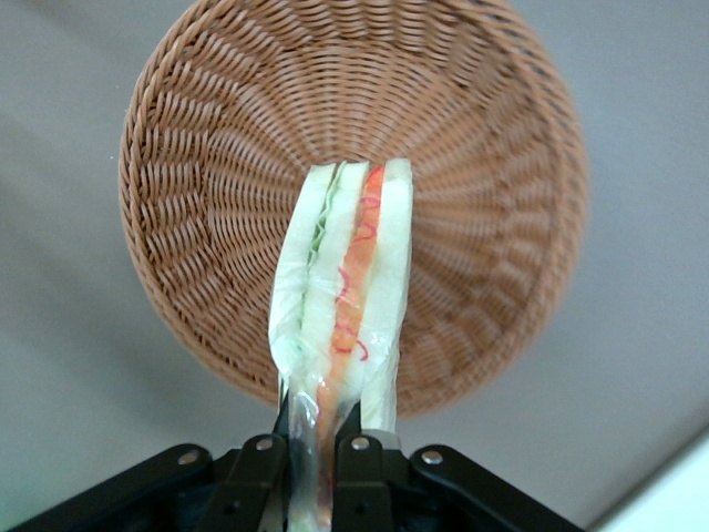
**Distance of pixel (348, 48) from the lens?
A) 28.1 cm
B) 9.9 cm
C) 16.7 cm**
A

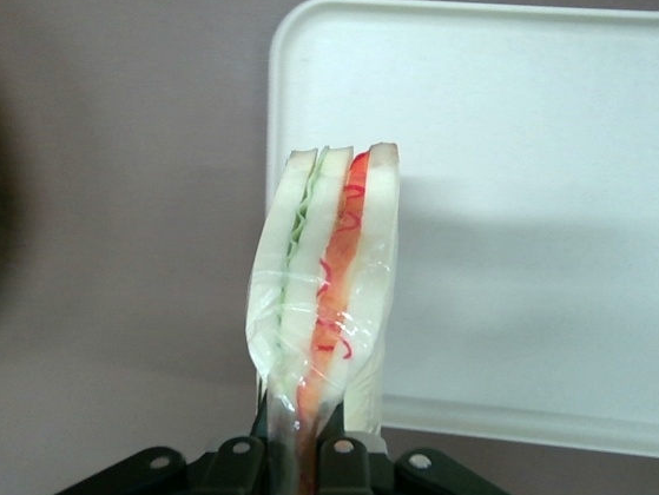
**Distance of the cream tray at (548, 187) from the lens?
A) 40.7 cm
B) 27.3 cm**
B

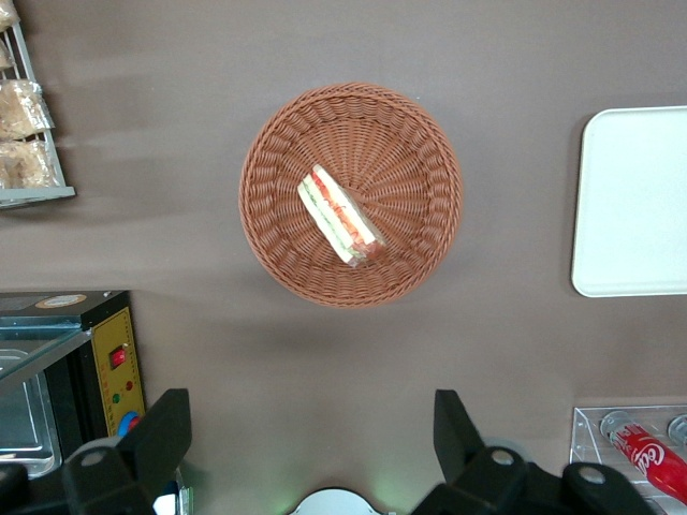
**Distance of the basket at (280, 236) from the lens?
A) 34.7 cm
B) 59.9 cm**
B

